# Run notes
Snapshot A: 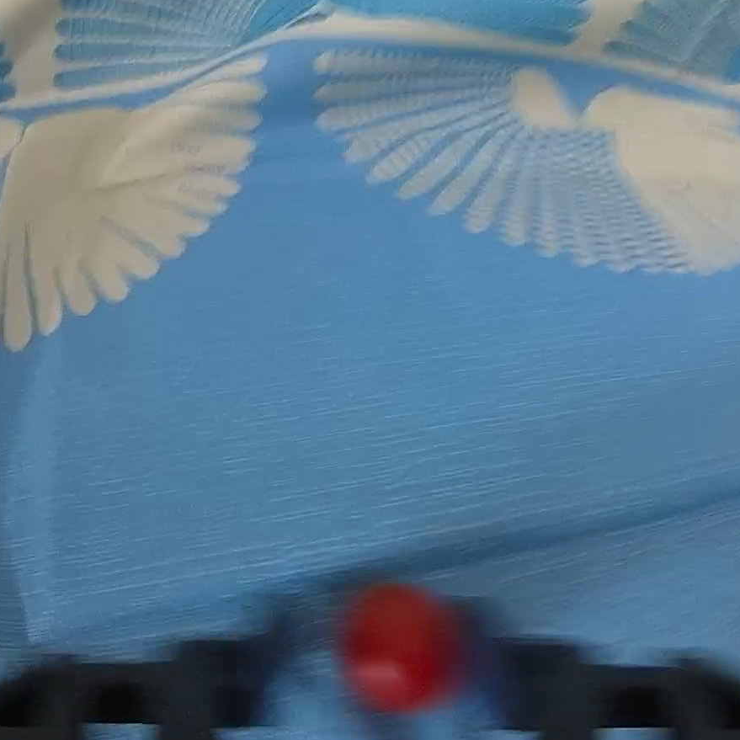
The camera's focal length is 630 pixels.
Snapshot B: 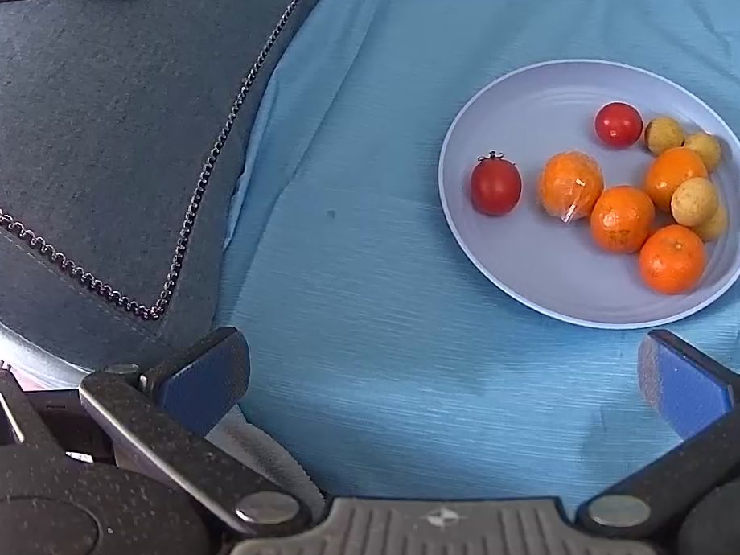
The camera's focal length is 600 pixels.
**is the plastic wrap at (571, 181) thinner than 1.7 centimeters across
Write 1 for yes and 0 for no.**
0

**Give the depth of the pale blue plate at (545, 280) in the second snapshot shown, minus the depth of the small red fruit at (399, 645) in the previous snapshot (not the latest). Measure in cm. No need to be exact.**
19 centimeters.

